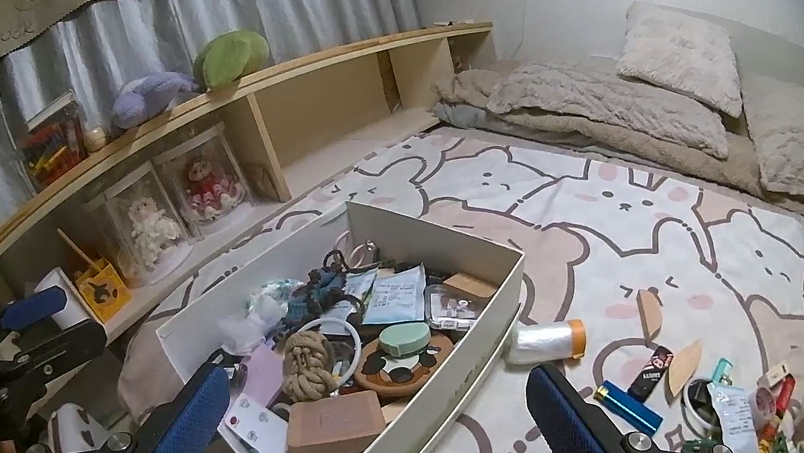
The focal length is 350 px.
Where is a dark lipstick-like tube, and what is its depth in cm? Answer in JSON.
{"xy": [656, 368], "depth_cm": 28.2}
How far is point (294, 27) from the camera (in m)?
0.89
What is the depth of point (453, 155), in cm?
82.7
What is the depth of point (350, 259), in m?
0.48
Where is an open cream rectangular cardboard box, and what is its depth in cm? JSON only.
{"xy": [450, 385], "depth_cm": 27.2}
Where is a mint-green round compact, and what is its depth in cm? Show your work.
Pixel: (405, 338)
Endpoints: (379, 344), (430, 335)
Apparent span = √((430 - 379)² + (344 - 335)²) = 52 px
Real span ≈ 4.8 cm
Distance from the camera = focal length · real span / apparent span = 350 · 4.8 / 52 = 32.3 cm
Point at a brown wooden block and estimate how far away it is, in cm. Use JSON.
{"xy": [333, 423], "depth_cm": 24.8}
